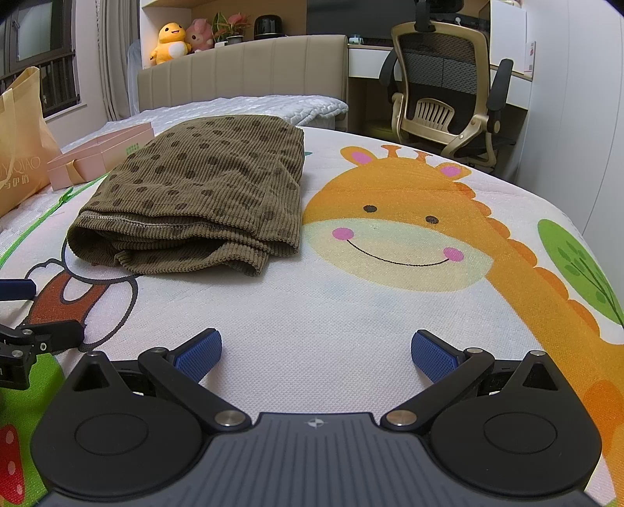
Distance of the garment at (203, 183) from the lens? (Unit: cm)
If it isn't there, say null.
Looks like 22.1cm.
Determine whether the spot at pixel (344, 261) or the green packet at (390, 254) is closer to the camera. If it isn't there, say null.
null
